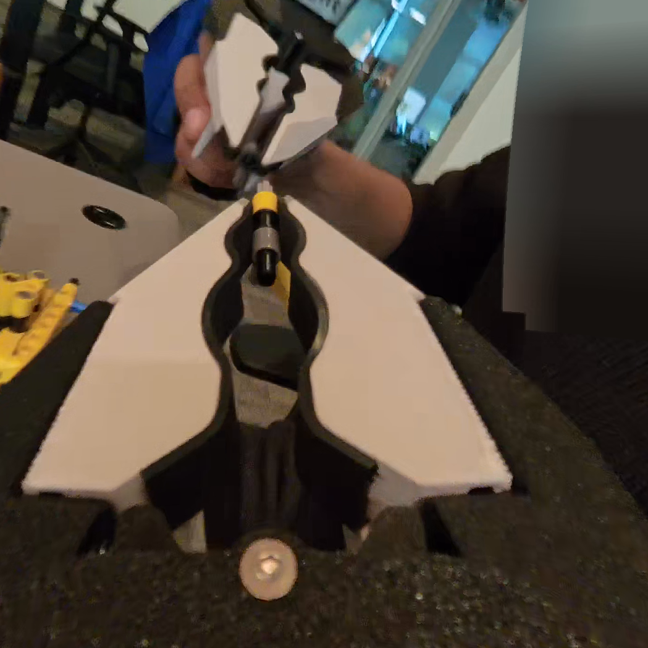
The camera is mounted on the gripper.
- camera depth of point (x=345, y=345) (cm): 9
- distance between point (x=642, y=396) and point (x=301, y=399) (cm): 23
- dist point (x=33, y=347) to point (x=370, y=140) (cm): 393
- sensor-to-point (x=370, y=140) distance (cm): 379
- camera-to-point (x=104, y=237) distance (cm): 34
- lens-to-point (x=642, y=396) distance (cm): 26
